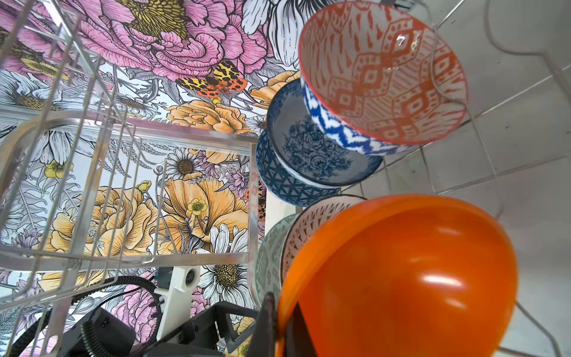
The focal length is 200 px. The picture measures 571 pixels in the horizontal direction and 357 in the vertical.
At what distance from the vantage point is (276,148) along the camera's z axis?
0.189 m

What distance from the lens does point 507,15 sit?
0.152 metres

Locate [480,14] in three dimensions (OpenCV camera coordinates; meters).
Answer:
(0.168, -0.137, 0.168)

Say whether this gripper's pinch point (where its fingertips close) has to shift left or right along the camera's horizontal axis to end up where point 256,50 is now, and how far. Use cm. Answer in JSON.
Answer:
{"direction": "left", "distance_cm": 3.8}

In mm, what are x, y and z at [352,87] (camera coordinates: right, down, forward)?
(66, -86, 180)

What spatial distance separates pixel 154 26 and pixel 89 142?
1.825 feet

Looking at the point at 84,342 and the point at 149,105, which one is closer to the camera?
the point at 84,342

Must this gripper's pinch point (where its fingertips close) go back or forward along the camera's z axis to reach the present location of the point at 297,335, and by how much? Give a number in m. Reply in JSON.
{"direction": "back", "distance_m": 0.027}

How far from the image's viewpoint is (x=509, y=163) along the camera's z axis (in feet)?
0.473

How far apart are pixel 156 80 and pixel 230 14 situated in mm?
255

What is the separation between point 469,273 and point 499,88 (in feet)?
0.455

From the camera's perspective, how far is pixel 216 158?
77.7 centimetres

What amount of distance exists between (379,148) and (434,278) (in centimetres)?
7.9

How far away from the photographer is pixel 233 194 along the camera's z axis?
78.8 cm

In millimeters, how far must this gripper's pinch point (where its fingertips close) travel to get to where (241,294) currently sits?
763

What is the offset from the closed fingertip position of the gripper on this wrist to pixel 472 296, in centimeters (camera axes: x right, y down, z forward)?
(10.8, 0.5, 1.6)

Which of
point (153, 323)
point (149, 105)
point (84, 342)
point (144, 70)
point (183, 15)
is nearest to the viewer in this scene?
point (84, 342)

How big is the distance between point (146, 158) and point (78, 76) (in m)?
0.298

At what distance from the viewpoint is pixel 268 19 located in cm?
27.6

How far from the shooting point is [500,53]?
15.3cm

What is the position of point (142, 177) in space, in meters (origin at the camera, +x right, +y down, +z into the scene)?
(-0.473, -0.038, 0.690)

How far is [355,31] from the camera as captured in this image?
0.164 m

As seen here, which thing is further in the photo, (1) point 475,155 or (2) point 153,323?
(2) point 153,323

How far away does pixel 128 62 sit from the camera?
1.249ft

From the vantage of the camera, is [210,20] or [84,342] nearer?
[84,342]

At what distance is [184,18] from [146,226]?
2.034 feet

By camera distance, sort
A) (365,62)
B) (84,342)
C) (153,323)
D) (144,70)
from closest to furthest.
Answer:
(365,62), (84,342), (144,70), (153,323)
